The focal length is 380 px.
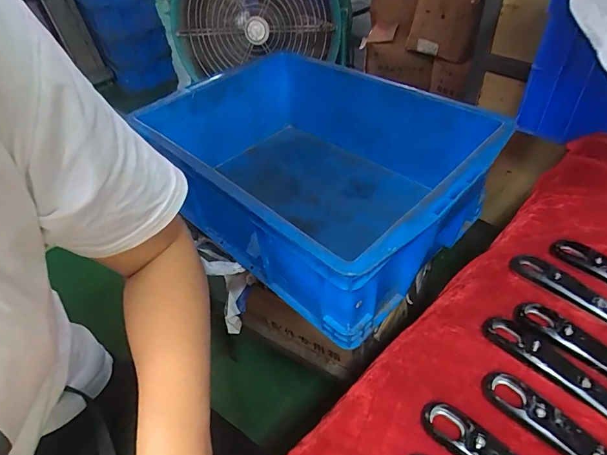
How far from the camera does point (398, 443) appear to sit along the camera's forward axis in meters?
0.307

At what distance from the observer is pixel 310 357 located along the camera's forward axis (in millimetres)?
792

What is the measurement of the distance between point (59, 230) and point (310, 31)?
1.000 m

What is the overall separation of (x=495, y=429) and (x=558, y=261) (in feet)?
0.664

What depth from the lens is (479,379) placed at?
1.117 feet

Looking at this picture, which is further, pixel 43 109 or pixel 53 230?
pixel 53 230

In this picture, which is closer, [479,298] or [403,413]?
[403,413]

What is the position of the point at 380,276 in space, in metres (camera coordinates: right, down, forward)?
(0.090, 0.058, 0.449)

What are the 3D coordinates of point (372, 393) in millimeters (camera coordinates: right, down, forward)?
(61, 145, 338)

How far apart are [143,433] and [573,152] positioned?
627mm

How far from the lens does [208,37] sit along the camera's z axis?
1125mm

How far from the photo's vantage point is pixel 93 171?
0.771 feet

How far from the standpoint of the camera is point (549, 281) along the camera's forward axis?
394 millimetres

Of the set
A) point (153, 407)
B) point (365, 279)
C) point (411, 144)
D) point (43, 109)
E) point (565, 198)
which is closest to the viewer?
point (43, 109)

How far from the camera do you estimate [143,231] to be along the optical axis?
0.298m

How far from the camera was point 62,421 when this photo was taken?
333 mm

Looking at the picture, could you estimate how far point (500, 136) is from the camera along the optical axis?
49.8 cm

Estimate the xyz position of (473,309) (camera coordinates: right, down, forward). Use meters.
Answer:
(0.169, 0.082, 0.383)

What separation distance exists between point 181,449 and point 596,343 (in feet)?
1.162

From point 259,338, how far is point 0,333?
0.850 meters

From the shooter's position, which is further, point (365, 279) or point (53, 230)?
point (365, 279)

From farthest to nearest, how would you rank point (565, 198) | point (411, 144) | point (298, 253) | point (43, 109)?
1. point (411, 144)
2. point (565, 198)
3. point (298, 253)
4. point (43, 109)

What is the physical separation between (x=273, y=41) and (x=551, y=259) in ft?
3.104
